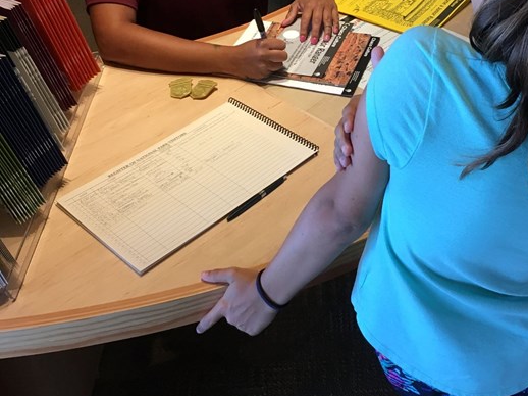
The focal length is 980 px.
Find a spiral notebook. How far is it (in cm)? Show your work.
Position in the image: (186, 184)
Opposite edges: (90, 231), (296, 133)
Span in pixels = √((296 − 90)² + (231 − 133)²) = 228 px
True span ≈ 35.1 cm
Depth = focal length × true span / span in pixels = 980 × 35.1 / 228 = 150.9 cm
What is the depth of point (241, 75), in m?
1.70
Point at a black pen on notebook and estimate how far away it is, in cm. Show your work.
Position in the image: (255, 199)
Opposite edges: (227, 219), (284, 177)
Span in pixels = √((284 − 227)² + (219 − 177)²) = 71 px
True span ≈ 10.7 cm
Depth = focal length × true span / span in pixels = 980 × 10.7 / 71 = 147.7 cm
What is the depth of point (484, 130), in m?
1.14
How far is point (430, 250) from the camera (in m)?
1.25
